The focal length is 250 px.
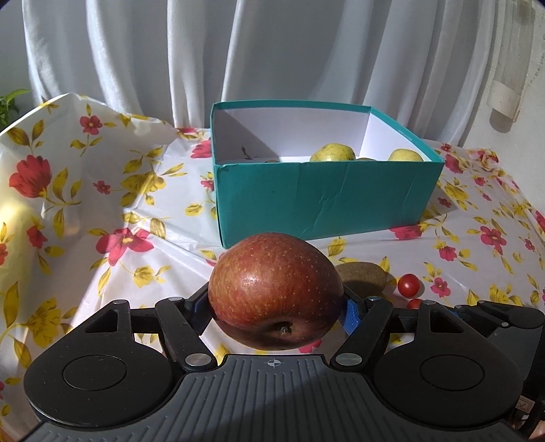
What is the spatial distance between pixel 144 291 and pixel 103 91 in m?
0.467

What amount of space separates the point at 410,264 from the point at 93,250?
0.403 m

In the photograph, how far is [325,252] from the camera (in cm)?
29.2

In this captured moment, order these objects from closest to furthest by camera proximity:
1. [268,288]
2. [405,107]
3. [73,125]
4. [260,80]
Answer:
[268,288], [73,125], [260,80], [405,107]

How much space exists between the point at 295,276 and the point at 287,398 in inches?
2.08

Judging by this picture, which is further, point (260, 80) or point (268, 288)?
point (260, 80)

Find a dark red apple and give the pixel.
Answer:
(276, 289)

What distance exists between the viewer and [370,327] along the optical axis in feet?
0.247

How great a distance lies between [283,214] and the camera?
265 mm

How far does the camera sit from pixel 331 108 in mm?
400

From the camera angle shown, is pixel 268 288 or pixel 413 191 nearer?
pixel 268 288

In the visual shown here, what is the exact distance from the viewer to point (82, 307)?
0.209m

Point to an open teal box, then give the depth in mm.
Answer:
[324, 197], 260 mm

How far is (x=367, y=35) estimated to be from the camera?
419 mm

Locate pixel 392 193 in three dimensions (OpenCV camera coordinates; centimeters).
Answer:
(14.3, -3.6, 28.0)

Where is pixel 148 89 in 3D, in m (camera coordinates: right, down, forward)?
(-0.270, -0.291, 0.449)

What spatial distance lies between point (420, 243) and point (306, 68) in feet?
1.383

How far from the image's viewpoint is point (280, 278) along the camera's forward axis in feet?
0.314

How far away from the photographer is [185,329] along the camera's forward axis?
0.075 metres
